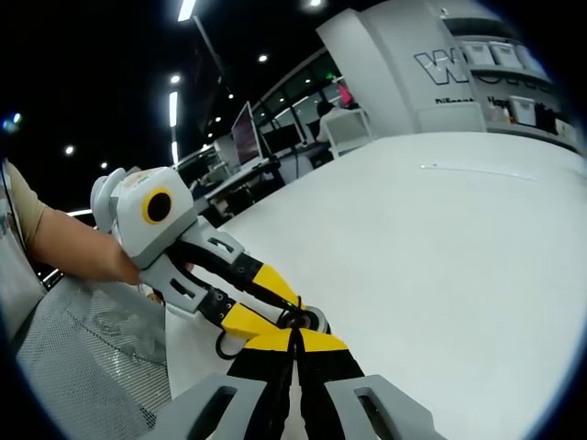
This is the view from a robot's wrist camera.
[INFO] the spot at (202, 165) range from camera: 298 cm
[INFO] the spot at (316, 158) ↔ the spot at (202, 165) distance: 217 cm
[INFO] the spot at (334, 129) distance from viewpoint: 161 cm
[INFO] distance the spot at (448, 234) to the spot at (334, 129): 174 cm
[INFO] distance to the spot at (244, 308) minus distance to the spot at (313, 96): -282 cm
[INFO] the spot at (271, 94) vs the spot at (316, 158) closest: The spot at (316, 158)
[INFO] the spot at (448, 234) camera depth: 17 cm
